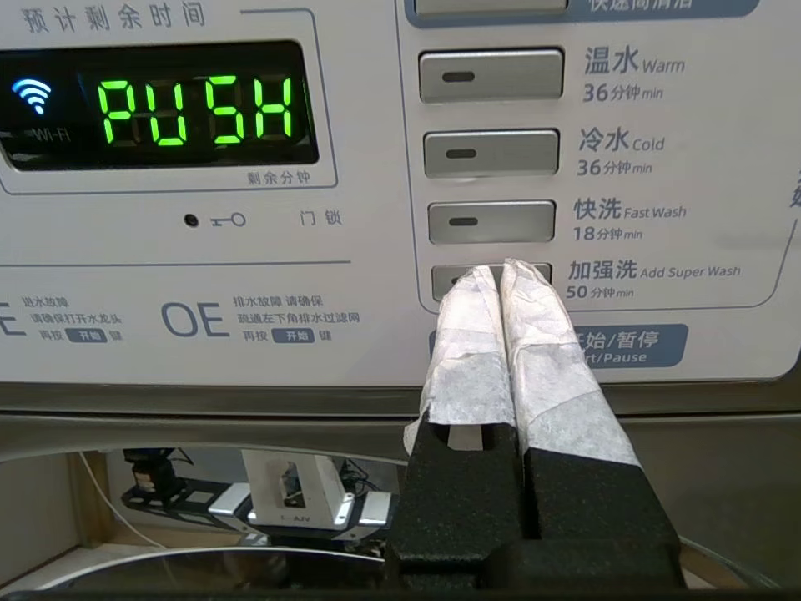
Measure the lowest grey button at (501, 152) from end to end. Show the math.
True size ≈ 3.0 cm
Endpoints: (425, 155), (557, 151)
Apparent size = √((557 - 425)² + (155 - 151)²) = 132 px
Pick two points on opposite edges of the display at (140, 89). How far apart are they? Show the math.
True size ≈ 2.6 cm
Endpoints: (139, 46), (143, 166)
Apparent size = √((143 - 139)² + (166 - 46)²) = 120 px
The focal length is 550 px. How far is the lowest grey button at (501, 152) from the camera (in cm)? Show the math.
Distance = focal length × true size / apparent size = 550 × 3.0 / 132 = 12.5 cm
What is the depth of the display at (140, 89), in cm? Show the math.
Distance = focal length × true size / apparent size = 550 × 2.6 / 120 = 11.9 cm
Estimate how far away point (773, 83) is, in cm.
11.4
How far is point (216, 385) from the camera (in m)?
0.158
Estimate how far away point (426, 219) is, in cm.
13.1
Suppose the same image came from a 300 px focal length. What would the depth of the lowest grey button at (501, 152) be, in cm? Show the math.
Distance = focal length × true size / apparent size = 300 × 3.0 / 132 = 6.8 cm
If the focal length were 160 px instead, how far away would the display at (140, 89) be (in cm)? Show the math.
Distance = focal length × true size / apparent size = 160 × 2.6 / 120 = 3.5 cm
